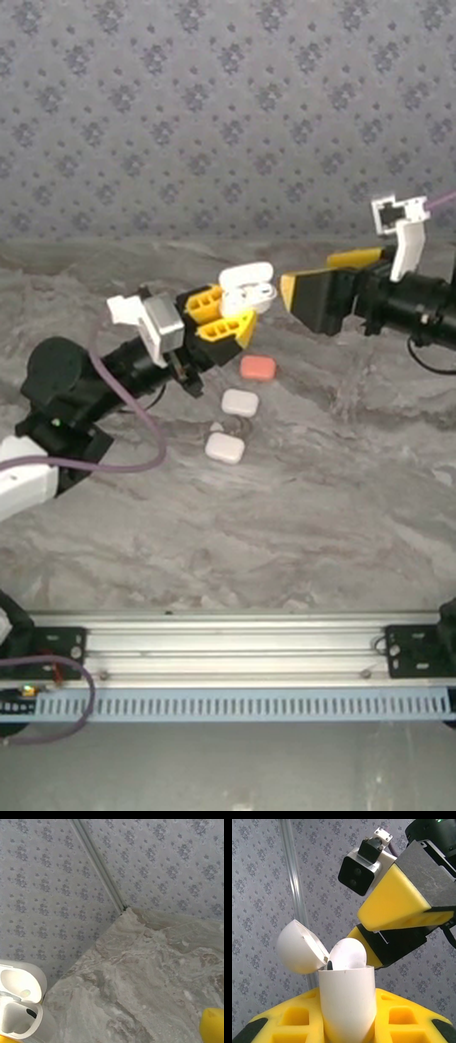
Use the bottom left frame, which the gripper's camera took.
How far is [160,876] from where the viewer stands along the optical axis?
0.734 metres

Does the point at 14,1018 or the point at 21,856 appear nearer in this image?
the point at 14,1018

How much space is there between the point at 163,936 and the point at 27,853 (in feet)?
1.748

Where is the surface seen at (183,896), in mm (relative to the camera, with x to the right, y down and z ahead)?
(230, -111, 729)

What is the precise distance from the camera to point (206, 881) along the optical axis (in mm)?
632

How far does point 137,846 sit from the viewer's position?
70.6cm

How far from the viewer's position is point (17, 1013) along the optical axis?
11.0 cm

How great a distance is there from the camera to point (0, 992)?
0.121 m

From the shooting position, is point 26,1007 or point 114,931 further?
point 114,931

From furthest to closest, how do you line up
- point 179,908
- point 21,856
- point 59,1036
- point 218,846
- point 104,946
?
1. point 104,946
2. point 179,908
3. point 21,856
4. point 59,1036
5. point 218,846

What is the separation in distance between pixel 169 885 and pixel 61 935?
0.439 metres

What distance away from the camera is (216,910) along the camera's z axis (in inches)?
26.94

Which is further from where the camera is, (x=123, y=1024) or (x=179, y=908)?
(x=179, y=908)

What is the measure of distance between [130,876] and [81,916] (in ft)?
0.828

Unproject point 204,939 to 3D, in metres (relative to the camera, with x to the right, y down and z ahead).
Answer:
(0.269, 0.025, 0.660)

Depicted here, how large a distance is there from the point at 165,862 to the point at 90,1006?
1.620ft

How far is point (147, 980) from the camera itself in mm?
637

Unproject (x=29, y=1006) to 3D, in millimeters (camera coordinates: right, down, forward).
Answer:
(-46, 42, 116)

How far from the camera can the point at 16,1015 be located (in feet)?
0.361

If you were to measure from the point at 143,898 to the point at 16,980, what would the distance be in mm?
803

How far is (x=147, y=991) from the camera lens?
61.2 cm

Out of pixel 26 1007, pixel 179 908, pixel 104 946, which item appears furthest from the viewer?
pixel 104 946

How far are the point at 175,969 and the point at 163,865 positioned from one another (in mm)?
318
